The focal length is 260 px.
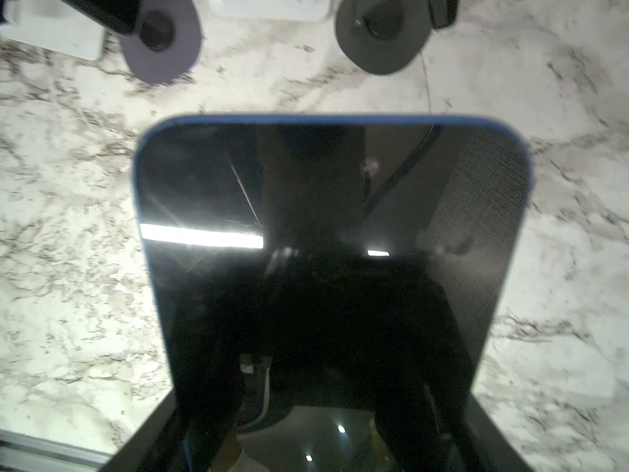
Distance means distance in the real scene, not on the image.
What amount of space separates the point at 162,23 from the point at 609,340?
497 millimetres

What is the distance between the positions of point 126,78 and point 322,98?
19.2 centimetres

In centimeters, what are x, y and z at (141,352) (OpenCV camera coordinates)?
(-18.5, 11.6, 27.4)

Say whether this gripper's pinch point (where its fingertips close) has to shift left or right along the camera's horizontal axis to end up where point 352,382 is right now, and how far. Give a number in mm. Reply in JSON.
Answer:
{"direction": "right", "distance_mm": 17}

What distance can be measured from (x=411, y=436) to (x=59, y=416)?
0.405 meters

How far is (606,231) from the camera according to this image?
0.252m

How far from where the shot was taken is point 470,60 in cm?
23.7

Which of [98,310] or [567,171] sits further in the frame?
[98,310]

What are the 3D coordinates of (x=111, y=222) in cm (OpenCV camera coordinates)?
(-20.9, -1.3, 25.9)

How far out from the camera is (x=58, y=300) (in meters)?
0.269

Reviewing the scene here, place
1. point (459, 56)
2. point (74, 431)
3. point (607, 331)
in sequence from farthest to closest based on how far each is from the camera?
point (74, 431) → point (607, 331) → point (459, 56)

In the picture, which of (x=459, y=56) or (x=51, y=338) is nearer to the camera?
(x=459, y=56)

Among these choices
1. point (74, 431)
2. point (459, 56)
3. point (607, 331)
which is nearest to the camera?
point (459, 56)

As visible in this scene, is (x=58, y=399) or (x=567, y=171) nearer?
(x=567, y=171)

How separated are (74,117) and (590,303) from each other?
0.523 metres

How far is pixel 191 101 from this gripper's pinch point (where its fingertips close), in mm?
251

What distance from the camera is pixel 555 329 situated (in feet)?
0.862

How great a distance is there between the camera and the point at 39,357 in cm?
27.7

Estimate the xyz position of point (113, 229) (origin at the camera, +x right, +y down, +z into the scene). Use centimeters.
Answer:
(-20.8, -0.7, 26.0)

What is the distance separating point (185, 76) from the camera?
24.2 cm

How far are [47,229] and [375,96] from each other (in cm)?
35.6

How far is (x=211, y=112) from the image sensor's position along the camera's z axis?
24.5 cm

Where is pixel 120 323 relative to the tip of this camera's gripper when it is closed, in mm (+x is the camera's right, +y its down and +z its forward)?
(-199, 40, 175)

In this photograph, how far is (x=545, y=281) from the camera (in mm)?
258

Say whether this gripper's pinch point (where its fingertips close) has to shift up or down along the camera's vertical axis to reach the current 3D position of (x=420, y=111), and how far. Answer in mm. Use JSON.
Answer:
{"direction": "up", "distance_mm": 153}

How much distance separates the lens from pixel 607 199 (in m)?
0.249

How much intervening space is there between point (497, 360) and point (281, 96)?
312 mm
